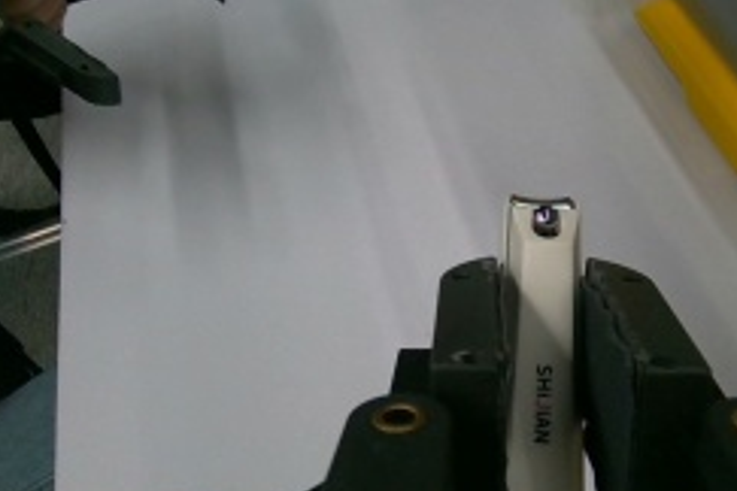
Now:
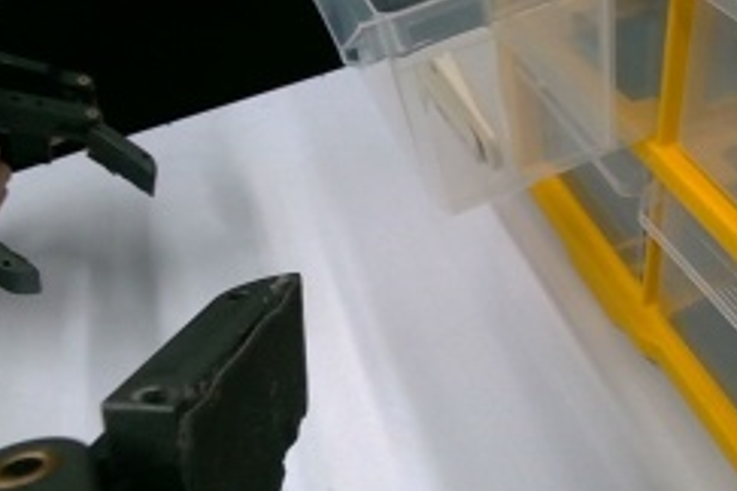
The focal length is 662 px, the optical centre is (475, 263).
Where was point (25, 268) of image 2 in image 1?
[104, 74]
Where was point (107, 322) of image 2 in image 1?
[187, 156]
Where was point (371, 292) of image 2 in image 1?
[464, 131]
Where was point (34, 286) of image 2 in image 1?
[115, 96]
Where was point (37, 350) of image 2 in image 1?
[118, 182]
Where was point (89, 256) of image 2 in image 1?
[162, 88]
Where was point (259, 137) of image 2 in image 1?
out of view
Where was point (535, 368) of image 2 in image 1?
[647, 216]
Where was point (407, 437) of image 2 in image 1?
hidden
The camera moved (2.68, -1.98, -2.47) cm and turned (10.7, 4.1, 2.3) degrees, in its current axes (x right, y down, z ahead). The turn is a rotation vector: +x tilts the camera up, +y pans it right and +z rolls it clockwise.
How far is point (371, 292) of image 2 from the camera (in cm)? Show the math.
Match in image 1: (464, 131)
Lens distortion: small
Without the rotation = (464, 131) rotated by (-10.7, -4.1, -2.3) degrees = (414, 258)
Shift in x = 414 − 371 = 43 px
Pixels from centre = 414 − 475 = -61 px
Depth = (focal length × move right − pixels from centre × move ahead) ÷ shift = (662 × 2.68 − (-61) × (-2.47)) ÷ 43 = (1774.16 − 150.67) ÷ 43 = 1623.49 ÷ 43 = 37.8 cm
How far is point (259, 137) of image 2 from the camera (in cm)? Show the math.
Match in image 1: out of view, so can't triangulate
Depth by eye ≈ 49.4 cm
